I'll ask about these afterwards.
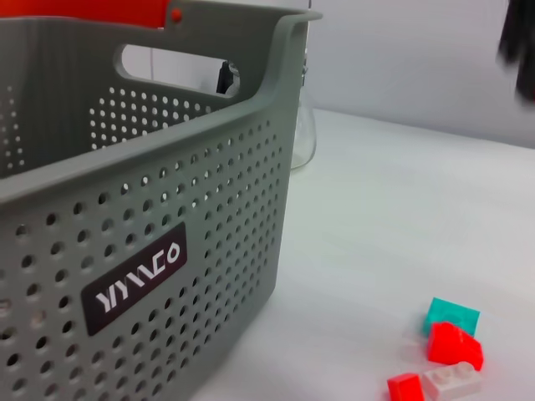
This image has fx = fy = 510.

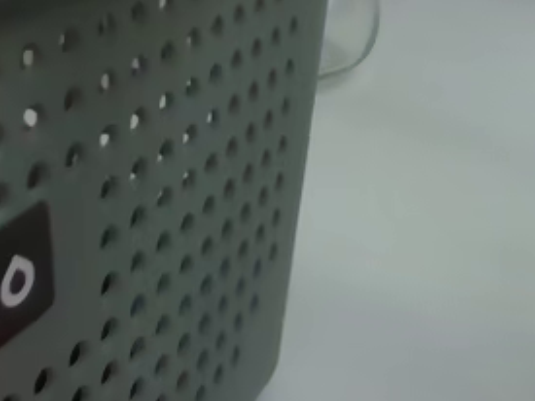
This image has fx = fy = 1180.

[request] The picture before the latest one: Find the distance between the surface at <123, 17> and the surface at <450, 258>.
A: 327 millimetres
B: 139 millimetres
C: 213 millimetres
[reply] A
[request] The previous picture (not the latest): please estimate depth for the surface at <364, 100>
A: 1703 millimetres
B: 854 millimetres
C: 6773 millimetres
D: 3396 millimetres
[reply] B
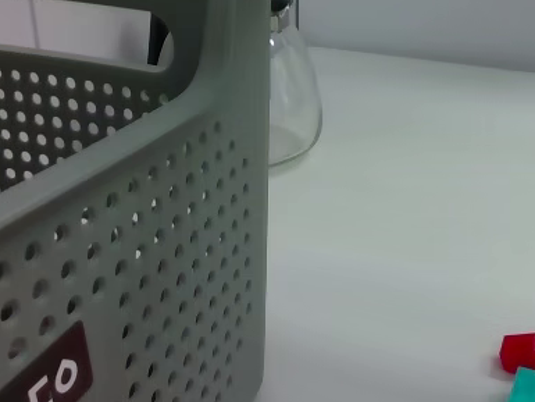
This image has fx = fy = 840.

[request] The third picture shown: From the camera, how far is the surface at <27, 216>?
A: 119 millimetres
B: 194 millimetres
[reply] B
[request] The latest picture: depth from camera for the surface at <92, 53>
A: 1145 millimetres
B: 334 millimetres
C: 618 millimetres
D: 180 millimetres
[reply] C
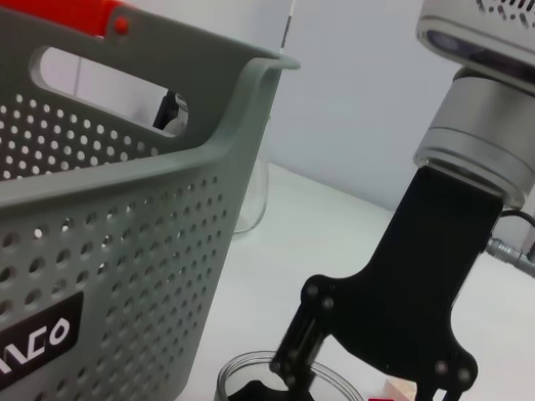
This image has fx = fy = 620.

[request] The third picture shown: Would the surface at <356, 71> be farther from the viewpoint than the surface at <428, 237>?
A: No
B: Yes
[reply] B
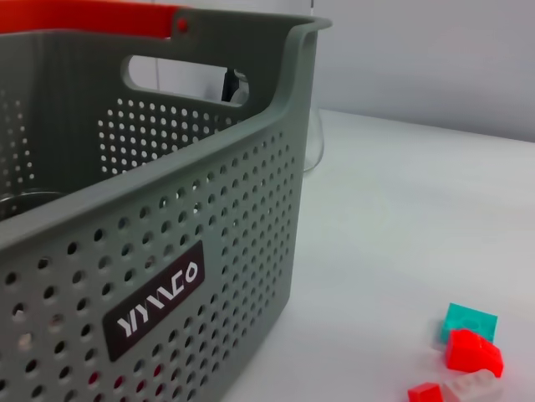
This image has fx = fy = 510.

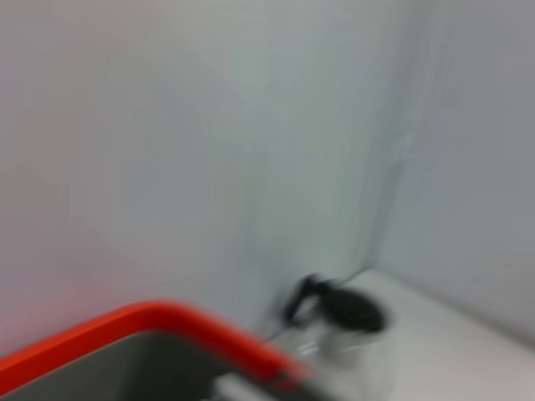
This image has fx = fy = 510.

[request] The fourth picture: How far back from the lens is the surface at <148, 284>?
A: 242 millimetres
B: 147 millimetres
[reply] A
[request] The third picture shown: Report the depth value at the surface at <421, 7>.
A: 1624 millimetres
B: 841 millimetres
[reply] B
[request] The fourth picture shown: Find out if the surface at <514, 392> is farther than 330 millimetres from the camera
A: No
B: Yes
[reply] B
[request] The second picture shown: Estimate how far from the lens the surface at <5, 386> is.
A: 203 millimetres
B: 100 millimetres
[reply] A
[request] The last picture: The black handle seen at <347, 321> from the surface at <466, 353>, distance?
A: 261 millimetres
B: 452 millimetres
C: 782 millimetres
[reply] A
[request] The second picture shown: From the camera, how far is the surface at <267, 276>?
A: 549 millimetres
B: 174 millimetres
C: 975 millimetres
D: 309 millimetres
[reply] D
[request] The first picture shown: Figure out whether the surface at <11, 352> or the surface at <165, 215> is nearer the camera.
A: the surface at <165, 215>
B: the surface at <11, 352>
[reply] B
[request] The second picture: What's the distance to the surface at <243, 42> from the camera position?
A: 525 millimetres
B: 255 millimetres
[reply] B
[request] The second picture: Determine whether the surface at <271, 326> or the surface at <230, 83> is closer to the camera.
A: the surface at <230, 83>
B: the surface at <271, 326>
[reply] A
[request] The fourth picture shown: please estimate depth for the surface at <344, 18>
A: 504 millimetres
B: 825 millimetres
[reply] B
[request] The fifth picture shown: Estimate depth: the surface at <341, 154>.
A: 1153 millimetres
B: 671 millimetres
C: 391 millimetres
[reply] B
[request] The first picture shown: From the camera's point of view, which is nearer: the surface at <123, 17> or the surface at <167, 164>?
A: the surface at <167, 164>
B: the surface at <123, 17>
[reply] A
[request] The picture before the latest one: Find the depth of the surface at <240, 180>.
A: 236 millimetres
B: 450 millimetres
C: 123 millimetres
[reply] A
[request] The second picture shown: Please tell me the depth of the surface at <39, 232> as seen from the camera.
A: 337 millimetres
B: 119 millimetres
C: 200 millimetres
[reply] C
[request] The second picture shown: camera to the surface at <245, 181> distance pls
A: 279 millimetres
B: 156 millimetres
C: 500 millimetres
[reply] A
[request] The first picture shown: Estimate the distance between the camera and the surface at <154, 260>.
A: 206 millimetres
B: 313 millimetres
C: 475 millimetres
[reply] A
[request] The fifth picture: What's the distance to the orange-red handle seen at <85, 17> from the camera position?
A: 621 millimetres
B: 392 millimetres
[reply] B
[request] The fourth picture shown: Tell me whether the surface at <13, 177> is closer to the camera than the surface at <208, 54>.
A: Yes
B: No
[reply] B
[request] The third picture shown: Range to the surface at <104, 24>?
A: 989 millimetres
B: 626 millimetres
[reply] B
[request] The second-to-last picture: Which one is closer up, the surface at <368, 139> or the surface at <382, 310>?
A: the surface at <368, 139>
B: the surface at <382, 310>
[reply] B
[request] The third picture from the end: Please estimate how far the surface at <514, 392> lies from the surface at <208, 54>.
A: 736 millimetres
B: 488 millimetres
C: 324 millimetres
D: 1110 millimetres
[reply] C
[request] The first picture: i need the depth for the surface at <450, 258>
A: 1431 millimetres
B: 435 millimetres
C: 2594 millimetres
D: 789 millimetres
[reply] B
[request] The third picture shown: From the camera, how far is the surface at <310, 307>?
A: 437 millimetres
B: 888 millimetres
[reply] A
